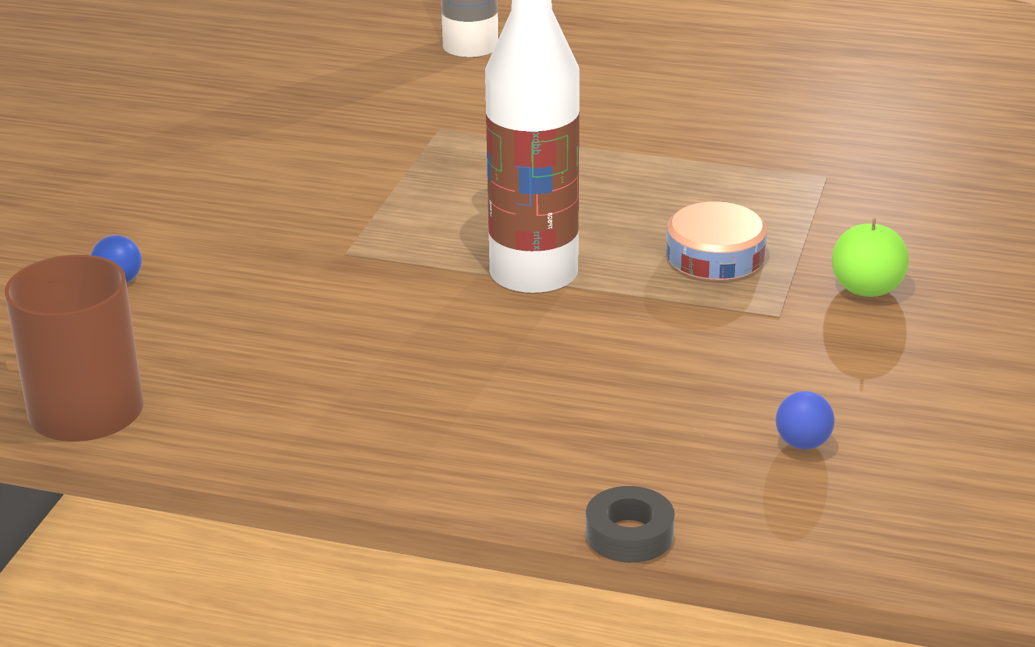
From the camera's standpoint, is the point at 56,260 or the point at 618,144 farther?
the point at 618,144

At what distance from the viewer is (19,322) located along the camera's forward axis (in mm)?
1334

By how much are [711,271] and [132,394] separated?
49.1 cm

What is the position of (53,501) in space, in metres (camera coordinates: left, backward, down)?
(0.653, -2.597, 0.250)

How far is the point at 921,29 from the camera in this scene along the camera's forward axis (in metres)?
2.01

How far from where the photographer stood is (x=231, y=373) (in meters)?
1.45

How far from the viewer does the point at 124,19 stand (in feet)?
6.77

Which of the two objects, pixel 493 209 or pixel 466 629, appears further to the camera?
pixel 466 629

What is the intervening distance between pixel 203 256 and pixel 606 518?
52.0cm

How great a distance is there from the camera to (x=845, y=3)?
6.812 ft

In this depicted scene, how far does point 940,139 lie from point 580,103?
357 millimetres

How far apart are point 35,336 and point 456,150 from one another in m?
0.56

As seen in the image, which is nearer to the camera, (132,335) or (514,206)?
(132,335)

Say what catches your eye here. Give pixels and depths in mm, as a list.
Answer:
- can [716, 241]: 1548 mm

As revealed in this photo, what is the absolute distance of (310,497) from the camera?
4.319 feet

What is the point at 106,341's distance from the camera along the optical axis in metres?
1.35

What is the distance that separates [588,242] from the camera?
162.1cm

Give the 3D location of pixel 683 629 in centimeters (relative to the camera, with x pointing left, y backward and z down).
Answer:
(-21.3, -236.6, 39.2)
